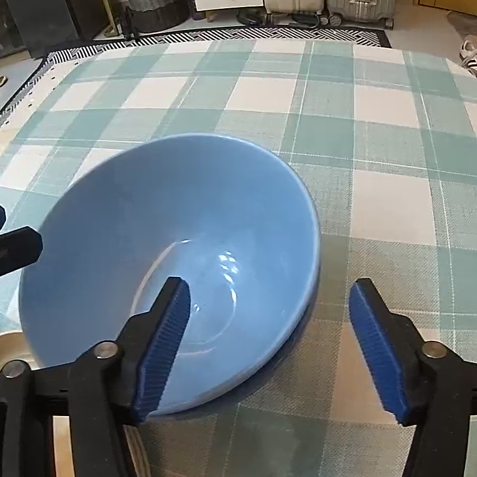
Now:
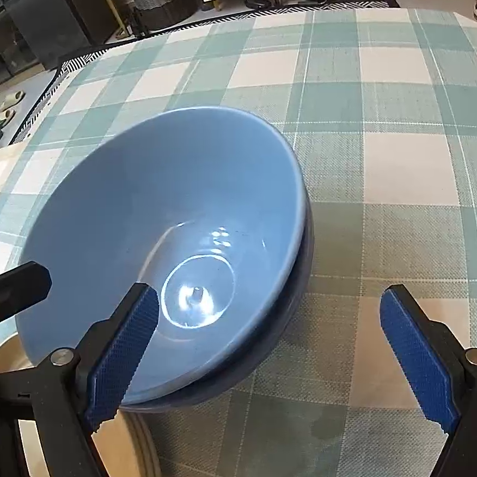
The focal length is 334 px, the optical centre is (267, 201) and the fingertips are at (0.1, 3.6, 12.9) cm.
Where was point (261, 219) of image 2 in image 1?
[262, 246]
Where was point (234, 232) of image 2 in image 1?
[238, 257]
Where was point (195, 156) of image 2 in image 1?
[202, 180]
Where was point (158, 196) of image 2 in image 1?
[159, 212]
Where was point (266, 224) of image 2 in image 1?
[266, 252]
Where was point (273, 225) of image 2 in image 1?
[274, 254]
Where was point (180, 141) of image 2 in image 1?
[189, 164]
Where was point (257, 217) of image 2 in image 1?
[258, 244]
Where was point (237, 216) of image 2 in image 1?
[238, 241]
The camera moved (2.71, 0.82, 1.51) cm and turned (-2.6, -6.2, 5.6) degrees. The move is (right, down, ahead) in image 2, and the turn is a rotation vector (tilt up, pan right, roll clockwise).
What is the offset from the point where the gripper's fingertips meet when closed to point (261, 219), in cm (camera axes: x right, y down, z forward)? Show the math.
In image 1: (262, 246)
Lens distortion: small
Corrected for the turn = (262, 246) rotated by (2.6, 6.2, -5.6) degrees = (302, 229)
Disparity in x = 302 - 261 = 41 px
Pixels from centre = 302 - 267 = 35 px
Depth = (focal length * move right - pixels from centre * move ahead) / disparity = (334 * 2.71 - 35 * 1.51) / 41 = (905.14 - 52.85) / 41 = 852.29 / 41 = 20.8 cm
Right of the camera = (x - centre x) * depth / focal length = (261 - 267) * 20.8 / 334 = -0.4 cm
Down from the camera = (y - centre y) * depth / focal length = (219 - 201) * 20.8 / 334 = 1.1 cm
Offset = (right, down, depth) - fingertips = (-0.4, 1.1, 20.8) - (0.1, 3.6, 12.9) = (-0.5, -2.5, 7.9) cm
If I closed now, would that point be between the fingertips? no
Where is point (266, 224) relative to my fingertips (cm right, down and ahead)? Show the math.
In image 1: (266, 252)
Lens distortion: small
Corrected for the turn = (266, 252) rotated by (2.6, 6.2, -5.6) degrees = (306, 235)
Disparity in x = 306 - 266 = 40 px
Pixels from centre = 306 - 267 = 39 px
Depth = (focal length * move right - pixels from centre * move ahead) / disparity = (334 * 2.71 - 39 * 1.51) / 40 = (905.14 - 58.89) / 40 = 846.25 / 40 = 21.2 cm
Right of the camera = (x - centre x) * depth / focal length = (266 - 267) * 21.2 / 334 = -0.1 cm
Down from the camera = (y - centre y) * depth / focal length = (224 - 201) * 21.2 / 334 = 1.5 cm
Offset = (right, down, depth) - fingertips = (-0.1, 1.5, 21.2) - (0.1, 3.6, 12.9) = (-0.2, -2.1, 8.3) cm
If I closed now, would that point be between the fingertips? no
